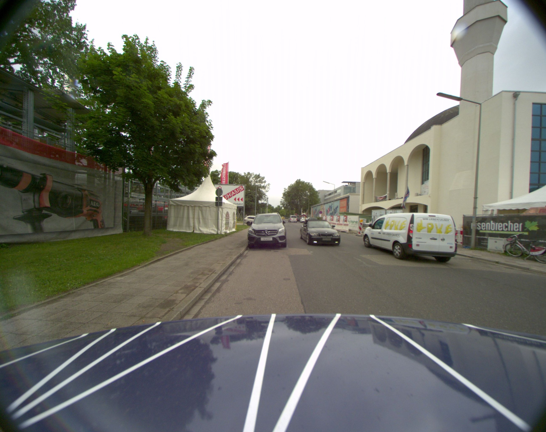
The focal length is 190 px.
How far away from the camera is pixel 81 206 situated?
8704 millimetres

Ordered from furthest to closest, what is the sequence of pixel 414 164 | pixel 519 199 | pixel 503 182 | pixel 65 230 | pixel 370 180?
pixel 370 180, pixel 414 164, pixel 503 182, pixel 519 199, pixel 65 230

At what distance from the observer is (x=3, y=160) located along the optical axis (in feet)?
20.4

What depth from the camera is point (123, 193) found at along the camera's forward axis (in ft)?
36.2

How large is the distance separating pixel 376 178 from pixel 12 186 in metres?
38.3

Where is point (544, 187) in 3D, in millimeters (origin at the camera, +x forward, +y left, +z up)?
(12024, -16975, 1925)

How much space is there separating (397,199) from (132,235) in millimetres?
30187

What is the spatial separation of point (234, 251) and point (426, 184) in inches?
1029

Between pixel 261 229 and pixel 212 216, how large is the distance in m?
6.07

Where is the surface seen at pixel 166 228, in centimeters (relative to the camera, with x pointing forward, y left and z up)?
(1545, 866, -83)

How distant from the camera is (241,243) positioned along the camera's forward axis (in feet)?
37.4

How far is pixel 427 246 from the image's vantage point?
6.10 meters

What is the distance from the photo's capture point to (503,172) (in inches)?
587

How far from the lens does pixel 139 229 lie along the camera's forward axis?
12.5 meters

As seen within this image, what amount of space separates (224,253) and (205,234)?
19.5 ft

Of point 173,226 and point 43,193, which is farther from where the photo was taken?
point 173,226

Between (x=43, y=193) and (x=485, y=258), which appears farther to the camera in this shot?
(x=485, y=258)

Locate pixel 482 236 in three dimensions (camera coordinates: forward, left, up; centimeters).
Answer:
(1058, -1148, -102)

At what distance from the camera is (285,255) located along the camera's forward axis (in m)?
8.40

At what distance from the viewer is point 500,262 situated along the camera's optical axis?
8445 mm

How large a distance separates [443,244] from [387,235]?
77.3 inches

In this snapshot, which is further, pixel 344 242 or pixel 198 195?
pixel 198 195

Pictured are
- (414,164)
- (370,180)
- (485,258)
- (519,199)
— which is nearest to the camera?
(485,258)
